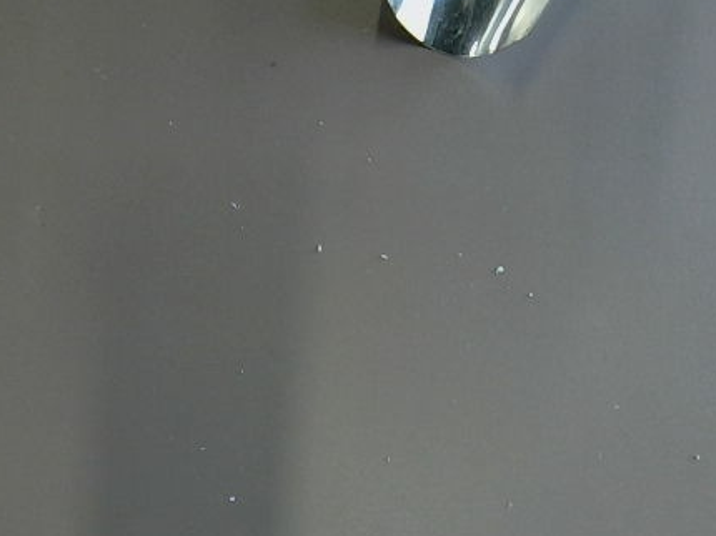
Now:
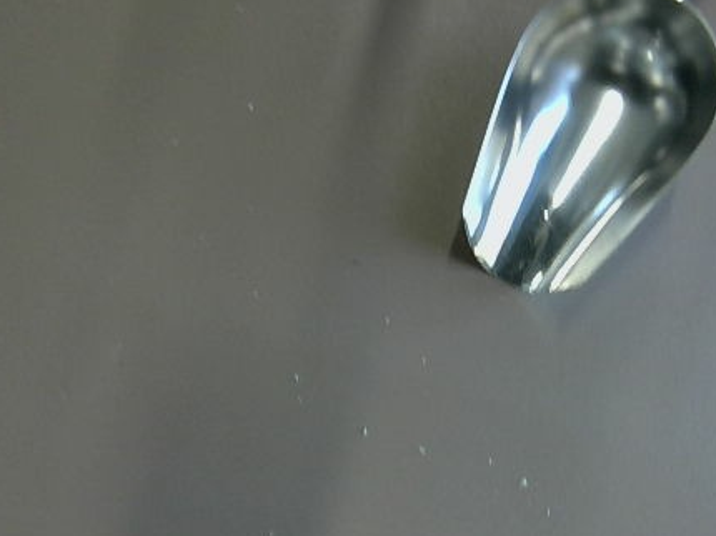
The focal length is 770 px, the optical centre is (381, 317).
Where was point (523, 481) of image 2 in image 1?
[499, 269]
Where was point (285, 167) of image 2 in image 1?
out of view
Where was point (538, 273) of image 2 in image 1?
[477, 35]
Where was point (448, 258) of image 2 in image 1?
[376, 38]
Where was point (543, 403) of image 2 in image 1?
[507, 181]
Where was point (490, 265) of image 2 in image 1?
[421, 38]
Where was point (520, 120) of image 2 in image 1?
out of view
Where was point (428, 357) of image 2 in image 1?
[373, 154]
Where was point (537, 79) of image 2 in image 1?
out of view
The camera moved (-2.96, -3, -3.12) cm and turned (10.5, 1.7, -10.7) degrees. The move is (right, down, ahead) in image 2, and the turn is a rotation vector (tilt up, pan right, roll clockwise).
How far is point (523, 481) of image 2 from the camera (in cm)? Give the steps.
In image 1: (499, 269)
Lens distortion: small
Corrected for the turn = (499, 269) rotated by (-10.5, -1.7, 10.7) degrees = (470, 431)
Parallax in x = 470 - 523 = -53 px
Pixels from centre = 470 - 381 = 89 px
Depth = (focal length * move right - pixels from centre * move ahead) / parallax = (770 * (-2.96) - 89 * (-3.12)) / (-53) = (-2279.2 - (-277.68)) / (-53) = -2001.52 / (-53) = 37.8 cm
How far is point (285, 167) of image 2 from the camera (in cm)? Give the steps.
In image 1: out of view, so can't triangulate
Depth by eye ~ 39.7 cm
